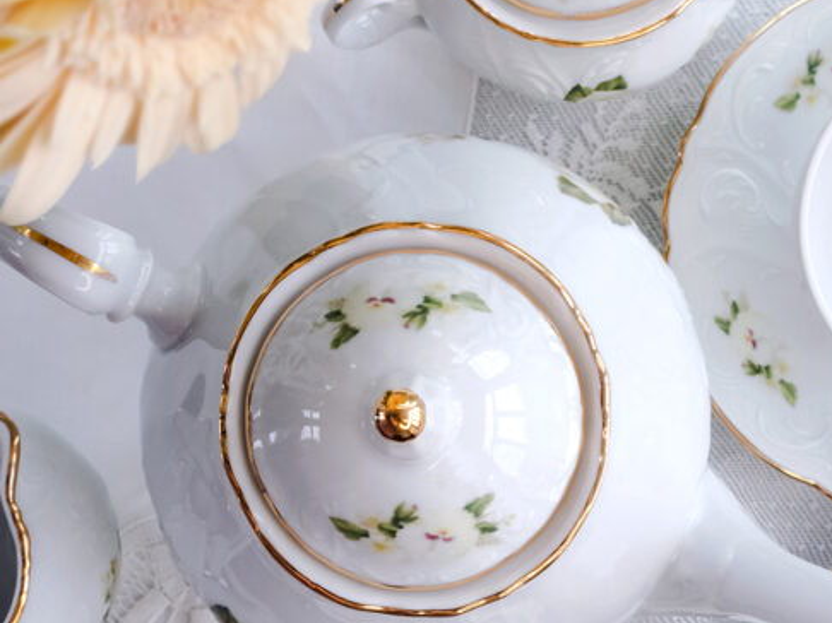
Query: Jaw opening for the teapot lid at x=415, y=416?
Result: I'd put it at 8.2 centimeters.
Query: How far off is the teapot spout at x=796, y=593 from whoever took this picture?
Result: The camera is 45.4 centimeters from the teapot spout at x=796, y=593.
